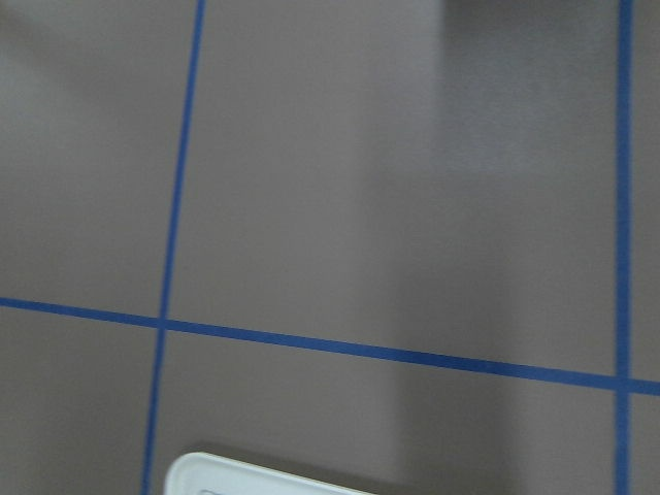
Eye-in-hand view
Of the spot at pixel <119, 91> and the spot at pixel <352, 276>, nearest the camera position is the spot at pixel <352, 276>.
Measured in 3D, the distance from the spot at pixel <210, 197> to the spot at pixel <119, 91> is 8.2 inches.
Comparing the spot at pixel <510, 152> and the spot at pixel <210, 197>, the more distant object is the spot at pixel <210, 197>.
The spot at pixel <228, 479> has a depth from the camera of 18.6 inches.
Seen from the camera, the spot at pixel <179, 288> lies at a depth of 20.8 inches.
